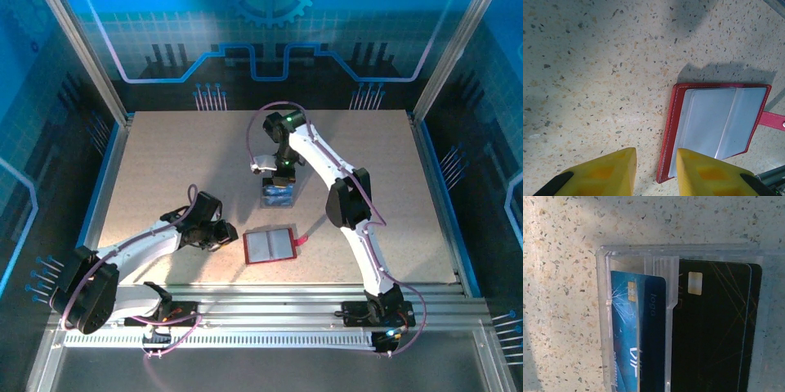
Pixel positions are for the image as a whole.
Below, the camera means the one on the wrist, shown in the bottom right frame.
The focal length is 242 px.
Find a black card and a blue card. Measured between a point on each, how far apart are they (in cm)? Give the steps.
Black card: pixel (709, 337), depth ≈ 11.7 cm
Blue card: pixel (647, 337), depth ≈ 12.1 cm
Offset across the image ≈ 3.0 cm
Depth offset = 12.1 - 11.7 = 0.4 cm
Total distance = √(offset across the image² + depth offset²) = √(3.0² + 0.4²) = 3.0 cm
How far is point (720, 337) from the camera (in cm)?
11.2
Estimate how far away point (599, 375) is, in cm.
18.6
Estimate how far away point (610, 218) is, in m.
0.15
